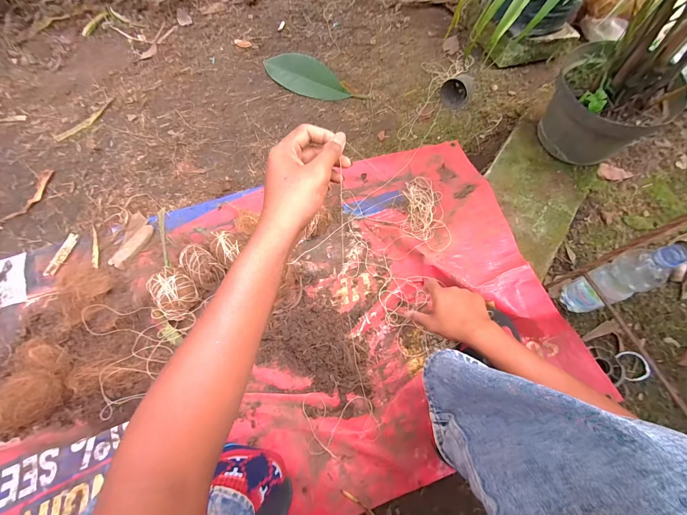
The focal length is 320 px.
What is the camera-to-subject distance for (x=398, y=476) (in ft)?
1.876

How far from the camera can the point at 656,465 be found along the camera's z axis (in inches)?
6.77

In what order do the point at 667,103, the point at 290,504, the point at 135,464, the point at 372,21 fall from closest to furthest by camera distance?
the point at 135,464, the point at 290,504, the point at 667,103, the point at 372,21

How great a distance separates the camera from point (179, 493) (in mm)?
243

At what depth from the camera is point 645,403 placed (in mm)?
620

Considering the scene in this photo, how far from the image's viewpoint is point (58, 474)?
0.567 m

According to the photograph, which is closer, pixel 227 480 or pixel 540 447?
pixel 540 447

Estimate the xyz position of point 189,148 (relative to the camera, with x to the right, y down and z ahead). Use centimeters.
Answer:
(-41.8, -29.6, 85.5)

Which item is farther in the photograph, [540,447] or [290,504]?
[290,504]

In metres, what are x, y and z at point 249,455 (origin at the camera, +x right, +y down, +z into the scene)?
(-0.154, 0.322, 0.513)

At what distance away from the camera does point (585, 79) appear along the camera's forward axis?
651mm

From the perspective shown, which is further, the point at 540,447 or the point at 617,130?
the point at 617,130

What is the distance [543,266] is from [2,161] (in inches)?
53.31

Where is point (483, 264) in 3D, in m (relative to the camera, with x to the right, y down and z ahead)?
(0.282, 0.014, 0.637)

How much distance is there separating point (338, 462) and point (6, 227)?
94.9 centimetres

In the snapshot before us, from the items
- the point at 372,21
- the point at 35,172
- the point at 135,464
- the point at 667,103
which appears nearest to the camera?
the point at 135,464

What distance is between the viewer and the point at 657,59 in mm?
535

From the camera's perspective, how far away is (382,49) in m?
1.006

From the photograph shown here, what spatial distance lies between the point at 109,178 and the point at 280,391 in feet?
2.292

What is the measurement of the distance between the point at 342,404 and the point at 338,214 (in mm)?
423

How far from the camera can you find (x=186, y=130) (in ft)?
2.889

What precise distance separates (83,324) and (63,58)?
917 mm

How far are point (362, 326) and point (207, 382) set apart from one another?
410mm
